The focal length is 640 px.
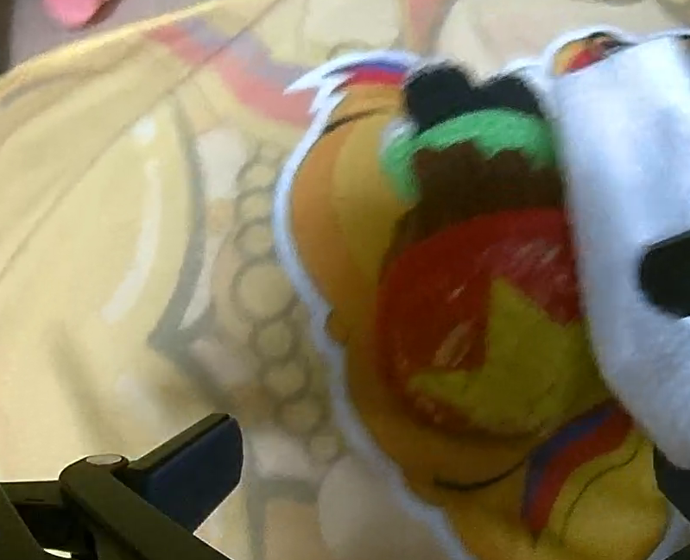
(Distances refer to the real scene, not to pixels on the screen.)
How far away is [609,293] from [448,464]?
0.07 m

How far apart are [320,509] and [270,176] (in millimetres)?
114

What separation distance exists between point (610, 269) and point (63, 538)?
0.414ft

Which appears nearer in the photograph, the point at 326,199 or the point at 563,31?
the point at 326,199

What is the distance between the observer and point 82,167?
0.23 metres

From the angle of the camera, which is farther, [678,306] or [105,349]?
[105,349]

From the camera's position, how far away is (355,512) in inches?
6.76

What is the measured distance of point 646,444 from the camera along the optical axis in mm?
173

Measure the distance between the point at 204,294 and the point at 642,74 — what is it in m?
0.14

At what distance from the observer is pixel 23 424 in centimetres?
18.6

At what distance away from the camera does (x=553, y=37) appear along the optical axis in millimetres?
251

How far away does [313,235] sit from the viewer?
21.3 centimetres

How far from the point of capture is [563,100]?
15.5cm

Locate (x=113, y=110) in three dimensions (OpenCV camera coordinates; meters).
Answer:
(-0.094, -0.066, 0.242)

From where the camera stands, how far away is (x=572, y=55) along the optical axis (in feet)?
0.81

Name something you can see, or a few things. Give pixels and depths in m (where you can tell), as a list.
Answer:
- knitted toy (471,213)
- towel (652,231): 0.136 m

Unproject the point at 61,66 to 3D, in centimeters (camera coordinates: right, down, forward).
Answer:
(-12.8, -9.2, 25.7)

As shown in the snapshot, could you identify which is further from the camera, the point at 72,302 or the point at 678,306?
the point at 72,302
